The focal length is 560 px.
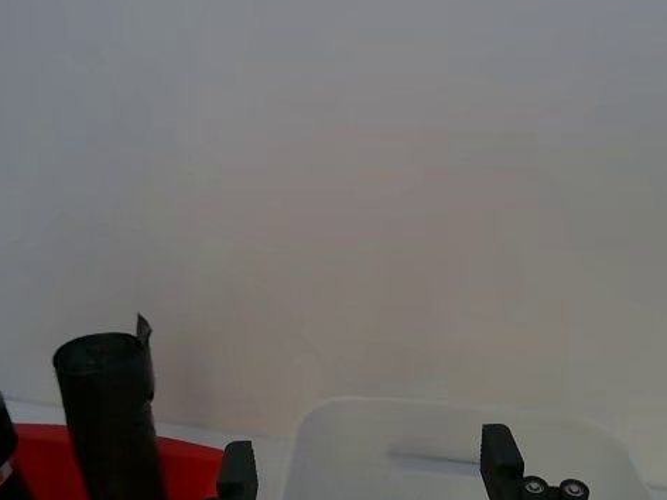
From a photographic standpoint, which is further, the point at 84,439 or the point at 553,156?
the point at 553,156

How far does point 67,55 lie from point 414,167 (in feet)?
0.746

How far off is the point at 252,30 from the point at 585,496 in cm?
29.5

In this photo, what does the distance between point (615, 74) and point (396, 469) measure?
0.910 ft

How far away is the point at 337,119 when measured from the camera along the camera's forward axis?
345 millimetres

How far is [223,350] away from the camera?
44.0 centimetres

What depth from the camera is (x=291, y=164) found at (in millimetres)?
364

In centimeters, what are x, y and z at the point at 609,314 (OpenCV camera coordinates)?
(18.9, 4.4, 37.1)

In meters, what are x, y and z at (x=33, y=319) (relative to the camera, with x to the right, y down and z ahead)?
(-0.245, 0.057, 0.458)

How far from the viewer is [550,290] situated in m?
0.371

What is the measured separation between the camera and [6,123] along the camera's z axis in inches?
15.11

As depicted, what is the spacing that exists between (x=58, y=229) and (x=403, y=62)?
0.274 m

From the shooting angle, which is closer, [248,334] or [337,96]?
[337,96]

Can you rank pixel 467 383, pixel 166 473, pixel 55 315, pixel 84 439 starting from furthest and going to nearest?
pixel 55 315 → pixel 467 383 → pixel 166 473 → pixel 84 439

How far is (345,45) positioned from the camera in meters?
0.326

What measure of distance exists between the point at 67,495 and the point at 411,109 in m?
0.352

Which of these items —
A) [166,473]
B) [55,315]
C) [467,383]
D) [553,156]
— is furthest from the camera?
[55,315]

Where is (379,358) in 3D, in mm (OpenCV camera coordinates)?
(35, 82, 419)

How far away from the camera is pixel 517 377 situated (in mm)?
407

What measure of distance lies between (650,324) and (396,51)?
249mm

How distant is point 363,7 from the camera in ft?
1.033

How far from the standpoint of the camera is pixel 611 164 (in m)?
0.328
